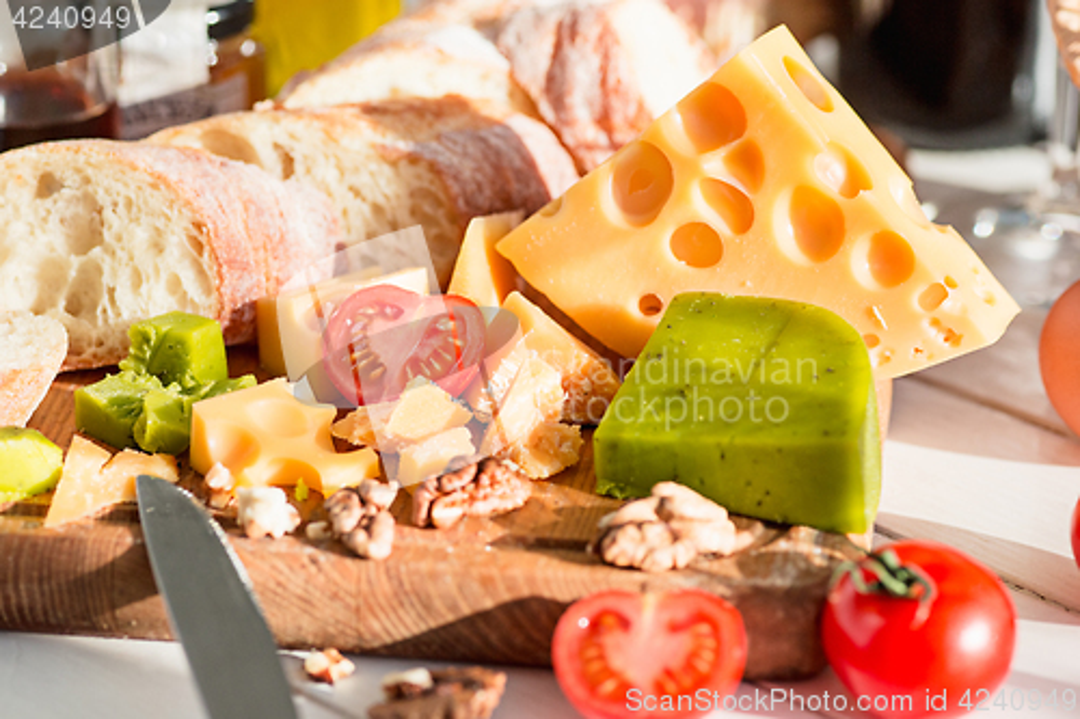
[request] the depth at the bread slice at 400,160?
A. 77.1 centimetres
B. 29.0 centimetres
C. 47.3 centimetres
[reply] C.
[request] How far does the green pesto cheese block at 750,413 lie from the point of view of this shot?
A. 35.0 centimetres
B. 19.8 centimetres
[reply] A.
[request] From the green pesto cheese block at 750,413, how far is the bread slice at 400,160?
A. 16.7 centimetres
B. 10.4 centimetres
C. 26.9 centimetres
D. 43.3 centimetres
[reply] A.
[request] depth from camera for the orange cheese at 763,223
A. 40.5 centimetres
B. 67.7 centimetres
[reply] A.
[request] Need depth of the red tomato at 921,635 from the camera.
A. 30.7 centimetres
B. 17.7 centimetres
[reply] A.
